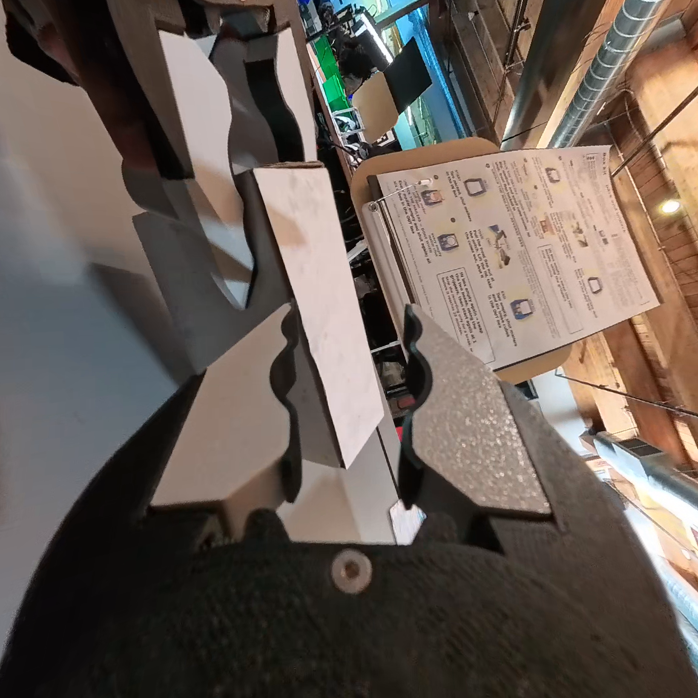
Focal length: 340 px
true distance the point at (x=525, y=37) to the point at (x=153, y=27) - 20.8 feet
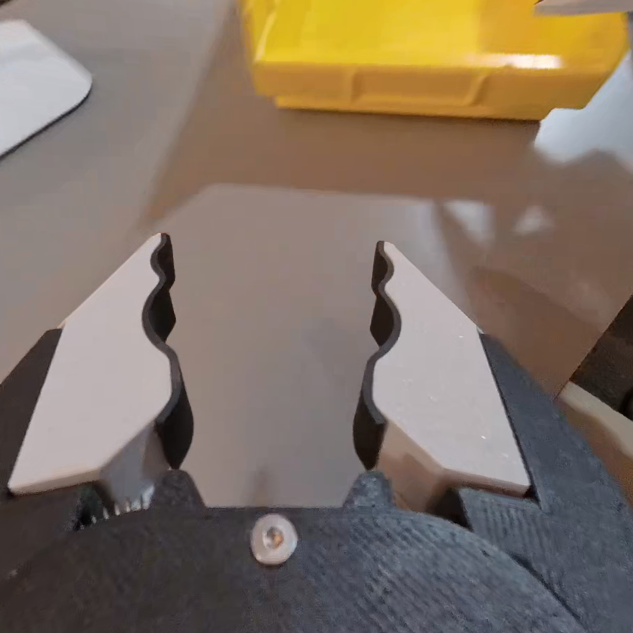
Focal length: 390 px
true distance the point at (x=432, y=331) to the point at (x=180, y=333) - 0.5 feet
